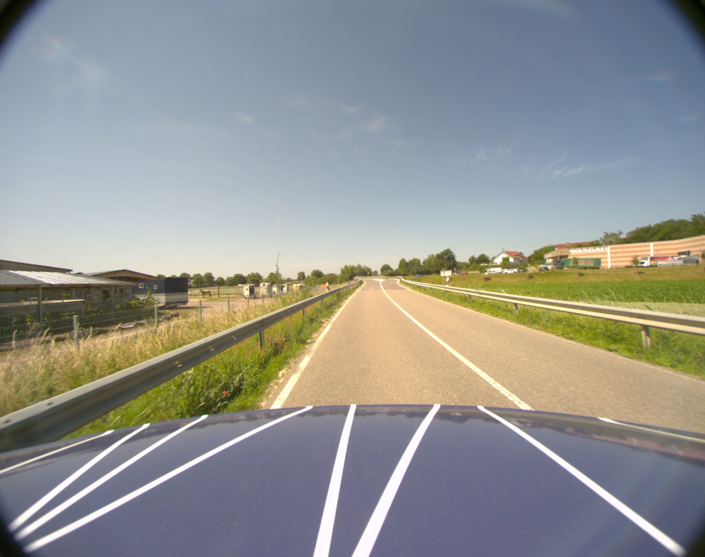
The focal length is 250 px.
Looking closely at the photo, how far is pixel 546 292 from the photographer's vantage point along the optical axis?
111 feet

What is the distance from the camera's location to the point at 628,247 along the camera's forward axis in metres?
68.0

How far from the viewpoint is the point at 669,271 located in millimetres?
54005

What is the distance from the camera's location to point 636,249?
67.4 metres

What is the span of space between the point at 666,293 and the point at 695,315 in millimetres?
20650

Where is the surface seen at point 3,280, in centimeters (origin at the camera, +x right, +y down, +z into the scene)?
(-1803, -2, 1275)

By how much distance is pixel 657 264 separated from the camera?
60.3 metres

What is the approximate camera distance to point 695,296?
22.1 m

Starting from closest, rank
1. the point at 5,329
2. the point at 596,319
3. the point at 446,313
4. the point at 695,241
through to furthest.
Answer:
the point at 596,319 → the point at 446,313 → the point at 5,329 → the point at 695,241

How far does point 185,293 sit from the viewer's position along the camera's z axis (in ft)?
95.8

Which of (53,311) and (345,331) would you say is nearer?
(345,331)

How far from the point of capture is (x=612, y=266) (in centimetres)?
6049

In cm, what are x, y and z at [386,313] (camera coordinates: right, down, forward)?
(150, 146, 1124)

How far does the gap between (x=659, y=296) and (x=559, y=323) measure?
26.1 meters

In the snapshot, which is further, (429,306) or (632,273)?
(632,273)

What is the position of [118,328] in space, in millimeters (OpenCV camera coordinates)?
(-14061, 2843, 14819)

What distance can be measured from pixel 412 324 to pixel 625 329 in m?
5.07

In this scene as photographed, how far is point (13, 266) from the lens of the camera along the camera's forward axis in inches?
1184

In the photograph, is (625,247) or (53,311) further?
(625,247)

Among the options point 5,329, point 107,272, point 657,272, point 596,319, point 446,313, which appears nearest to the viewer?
point 596,319

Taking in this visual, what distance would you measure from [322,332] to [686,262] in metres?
93.9

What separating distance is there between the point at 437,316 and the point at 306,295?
1123cm

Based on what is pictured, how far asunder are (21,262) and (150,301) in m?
24.5
